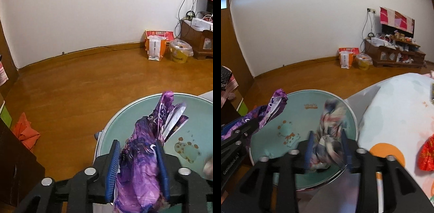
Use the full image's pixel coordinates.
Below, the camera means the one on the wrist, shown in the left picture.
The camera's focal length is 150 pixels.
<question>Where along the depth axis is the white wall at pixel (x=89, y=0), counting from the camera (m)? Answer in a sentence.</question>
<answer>Its depth is about 1.4 metres.</answer>
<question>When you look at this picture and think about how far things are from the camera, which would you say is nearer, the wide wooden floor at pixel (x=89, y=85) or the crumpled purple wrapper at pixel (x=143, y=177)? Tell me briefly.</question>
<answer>The crumpled purple wrapper, I think.</answer>
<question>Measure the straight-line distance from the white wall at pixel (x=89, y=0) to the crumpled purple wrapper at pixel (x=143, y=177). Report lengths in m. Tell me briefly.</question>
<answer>~1.8 metres</answer>
